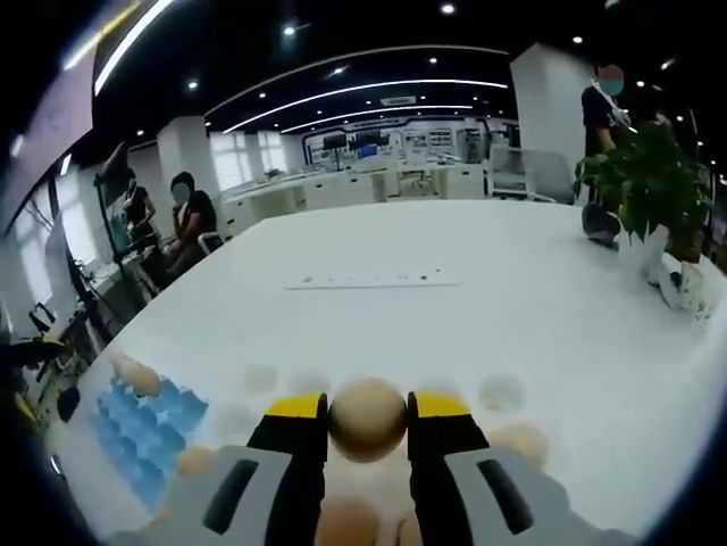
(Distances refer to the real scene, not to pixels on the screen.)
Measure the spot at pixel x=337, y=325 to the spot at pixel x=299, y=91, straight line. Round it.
Approximately 532 cm
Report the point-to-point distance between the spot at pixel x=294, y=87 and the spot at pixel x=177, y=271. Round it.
Approximately 424 cm
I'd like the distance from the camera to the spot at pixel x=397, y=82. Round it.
Approximately 365 cm
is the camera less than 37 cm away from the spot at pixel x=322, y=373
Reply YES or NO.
YES
